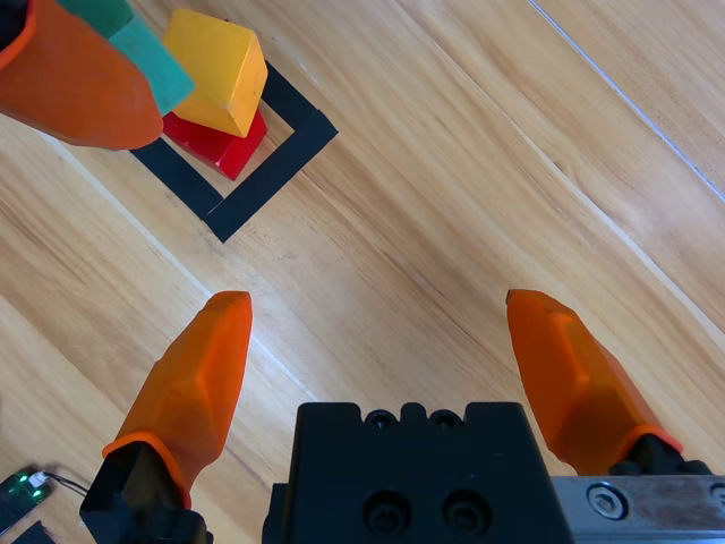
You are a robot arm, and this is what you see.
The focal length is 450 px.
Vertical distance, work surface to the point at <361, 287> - 0.0 cm
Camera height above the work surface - 28.4 cm
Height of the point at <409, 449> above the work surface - 20.8 cm
